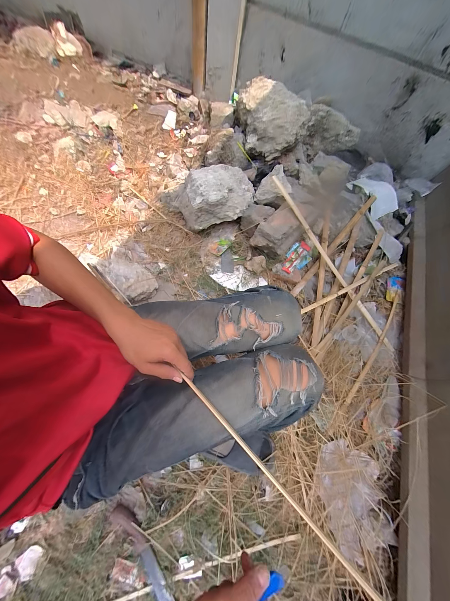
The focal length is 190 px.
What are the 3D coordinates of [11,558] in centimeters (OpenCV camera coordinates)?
(-55.4, 66.9, 50.5)

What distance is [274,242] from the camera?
84.3 centimetres

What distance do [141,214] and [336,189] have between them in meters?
1.020

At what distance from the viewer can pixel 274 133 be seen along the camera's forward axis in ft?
3.090

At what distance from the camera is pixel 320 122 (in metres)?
1.107

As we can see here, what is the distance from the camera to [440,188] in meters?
1.047

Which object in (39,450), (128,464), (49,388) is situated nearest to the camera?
(39,450)

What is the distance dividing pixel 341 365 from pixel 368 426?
0.736ft

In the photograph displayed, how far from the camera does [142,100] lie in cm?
113.4

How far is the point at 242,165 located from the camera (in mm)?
1047

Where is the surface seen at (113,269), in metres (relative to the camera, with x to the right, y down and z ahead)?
(-0.440, -0.121, 0.770)

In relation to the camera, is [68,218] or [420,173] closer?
[68,218]

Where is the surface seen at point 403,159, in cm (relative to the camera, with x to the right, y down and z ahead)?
(104.7, -82.5, 114.3)

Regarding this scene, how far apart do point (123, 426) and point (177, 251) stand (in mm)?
734

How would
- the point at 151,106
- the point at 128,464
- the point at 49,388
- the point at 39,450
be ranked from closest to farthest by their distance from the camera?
the point at 39,450 → the point at 49,388 → the point at 128,464 → the point at 151,106

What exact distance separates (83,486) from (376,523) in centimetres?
85.9

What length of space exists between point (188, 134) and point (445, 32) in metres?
1.148

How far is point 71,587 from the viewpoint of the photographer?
1.629 feet

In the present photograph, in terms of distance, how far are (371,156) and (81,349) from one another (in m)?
1.712

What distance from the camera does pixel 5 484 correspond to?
211mm

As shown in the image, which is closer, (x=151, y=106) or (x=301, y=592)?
(x=301, y=592)

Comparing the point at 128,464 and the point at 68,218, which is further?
the point at 68,218

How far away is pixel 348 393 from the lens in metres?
0.746
